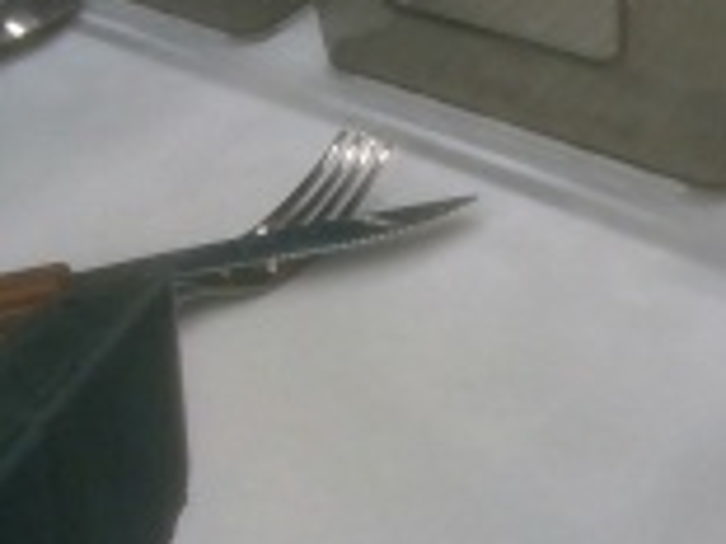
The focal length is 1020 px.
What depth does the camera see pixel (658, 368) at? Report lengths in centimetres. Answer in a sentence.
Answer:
Pixel (658, 368) sits 22.6cm from the camera.
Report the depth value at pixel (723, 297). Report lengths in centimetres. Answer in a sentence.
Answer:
Pixel (723, 297) sits 23.8cm from the camera.
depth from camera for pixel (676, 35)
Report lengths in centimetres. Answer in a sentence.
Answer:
The depth of pixel (676, 35) is 24.1cm.
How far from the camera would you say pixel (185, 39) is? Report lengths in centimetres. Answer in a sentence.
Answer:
Seen from the camera, pixel (185, 39) lies at a depth of 37.2cm.
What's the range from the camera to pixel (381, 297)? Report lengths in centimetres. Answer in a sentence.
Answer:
Along the camera's viewing axis, pixel (381, 297) is 25.8cm out.
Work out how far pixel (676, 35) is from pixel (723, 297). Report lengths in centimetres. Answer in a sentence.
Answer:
Going straight from pixel (676, 35) to pixel (723, 297) covers 6.5cm.
